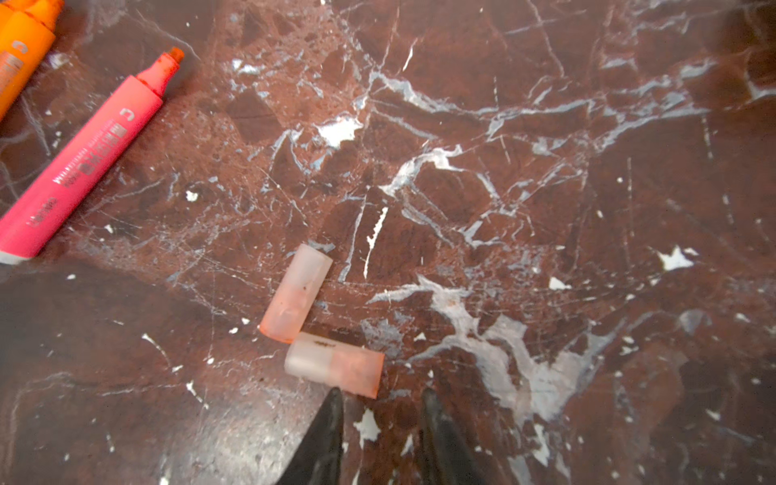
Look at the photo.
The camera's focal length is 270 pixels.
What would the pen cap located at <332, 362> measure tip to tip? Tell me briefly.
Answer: I'd say 3.8 cm.
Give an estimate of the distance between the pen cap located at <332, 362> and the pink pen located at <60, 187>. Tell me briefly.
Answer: approx 14.7 cm
